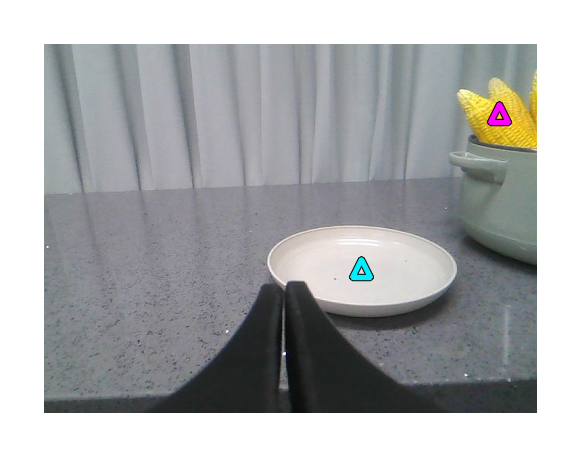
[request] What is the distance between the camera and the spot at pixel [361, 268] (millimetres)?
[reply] 433
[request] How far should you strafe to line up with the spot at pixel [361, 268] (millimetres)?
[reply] right: 97
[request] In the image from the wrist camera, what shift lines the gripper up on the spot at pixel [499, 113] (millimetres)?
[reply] right: 265 and up: 15
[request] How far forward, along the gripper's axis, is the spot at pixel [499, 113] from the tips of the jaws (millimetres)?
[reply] 360
